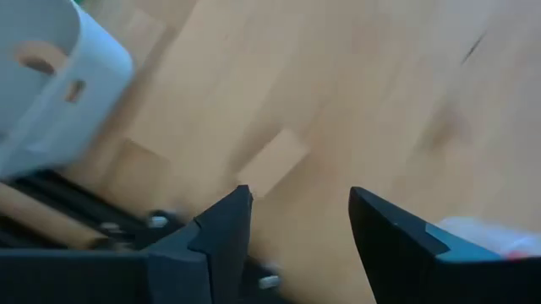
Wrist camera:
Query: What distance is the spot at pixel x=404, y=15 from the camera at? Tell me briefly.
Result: I'd say 248 mm.
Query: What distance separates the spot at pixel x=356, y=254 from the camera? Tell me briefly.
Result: Roughly 257 mm from the viewpoint.
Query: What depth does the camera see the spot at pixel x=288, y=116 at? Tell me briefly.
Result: 247 mm or so.
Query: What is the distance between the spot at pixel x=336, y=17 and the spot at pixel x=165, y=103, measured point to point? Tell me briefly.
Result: Roughly 172 mm.
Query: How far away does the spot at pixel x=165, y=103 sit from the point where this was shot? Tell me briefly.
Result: About 241 mm.
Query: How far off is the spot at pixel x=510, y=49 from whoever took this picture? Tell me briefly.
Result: Its depth is about 255 mm.
